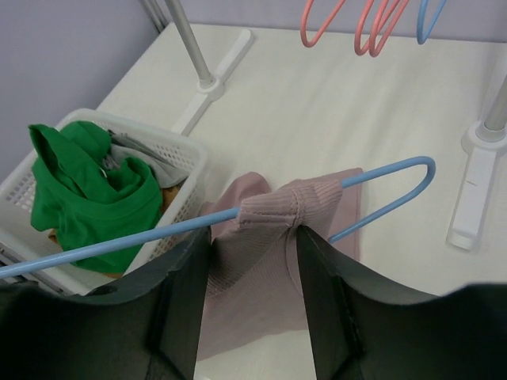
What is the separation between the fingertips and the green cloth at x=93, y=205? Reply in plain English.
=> The gap between the jaw tips and the green cloth at x=93, y=205 is about 35.2 centimeters.
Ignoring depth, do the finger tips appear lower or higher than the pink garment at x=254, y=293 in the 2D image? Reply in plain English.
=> The finger tips are higher in the 2D image.
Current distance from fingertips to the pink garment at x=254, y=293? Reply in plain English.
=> The distance from the fingertips to the pink garment at x=254, y=293 is 4.8 centimeters.
